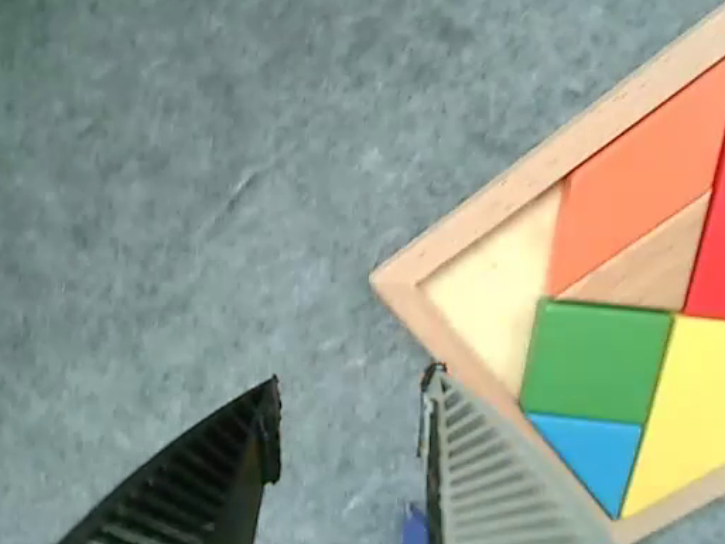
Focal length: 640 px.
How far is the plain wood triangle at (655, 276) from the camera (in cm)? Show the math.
Real size: about 2.3 cm
Endpoints: (633, 244), (679, 310)
Size in the image = sqrt((679 - 633)^2 + (310 - 244)^2) = 80 px
Depth = focal length * real size / size in the image = 640 * 2.3 / 80 = 18.4 cm
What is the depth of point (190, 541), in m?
0.087
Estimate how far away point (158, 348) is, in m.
0.207
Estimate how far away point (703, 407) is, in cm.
18.5
